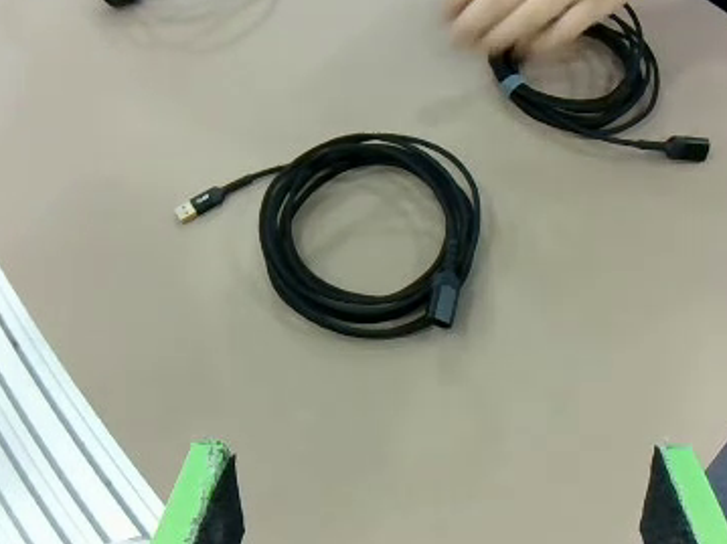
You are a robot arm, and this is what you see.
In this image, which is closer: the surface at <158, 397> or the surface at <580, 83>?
The surface at <158, 397>.
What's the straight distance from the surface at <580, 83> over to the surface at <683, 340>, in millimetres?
218 mm.
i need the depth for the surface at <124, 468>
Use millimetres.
575 mm.
